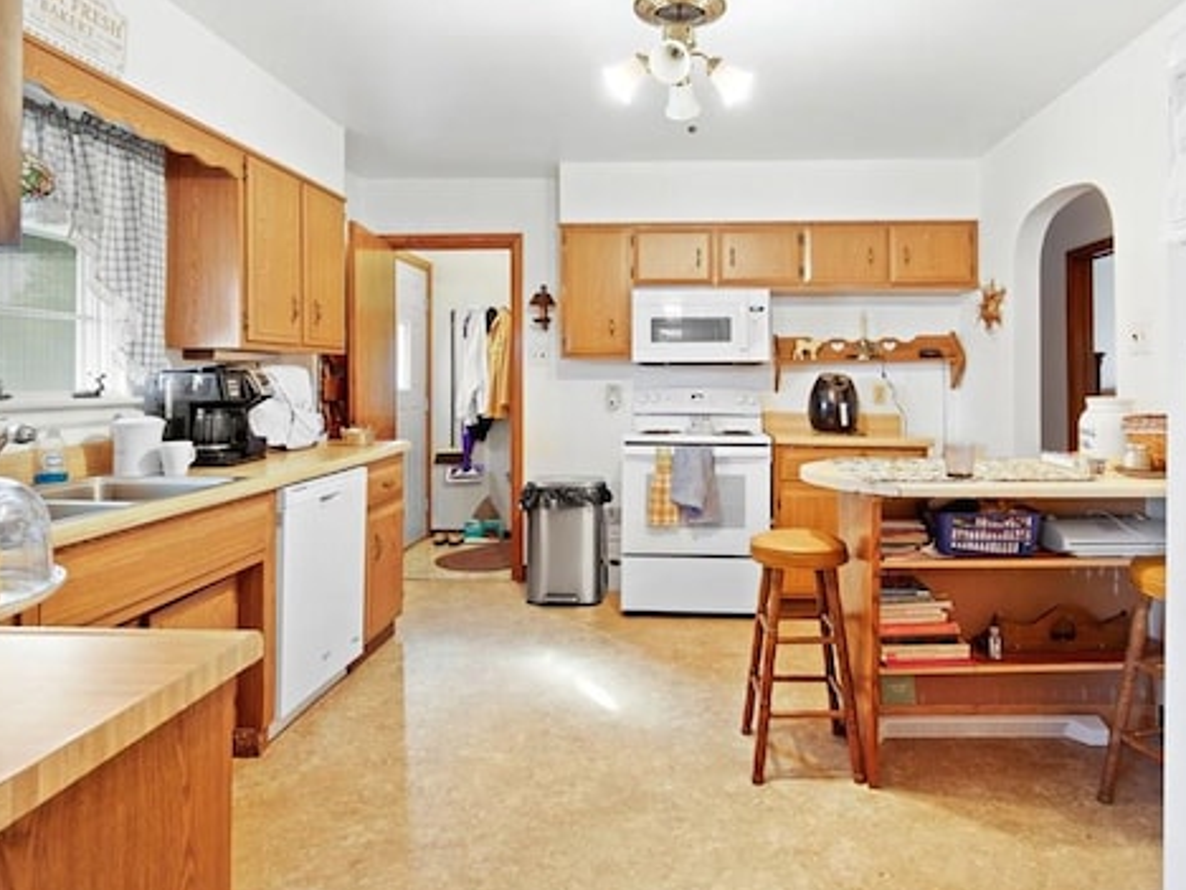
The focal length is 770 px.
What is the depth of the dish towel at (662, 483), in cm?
377.3
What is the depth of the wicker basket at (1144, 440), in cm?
248.4
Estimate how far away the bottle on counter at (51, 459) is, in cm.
227.0
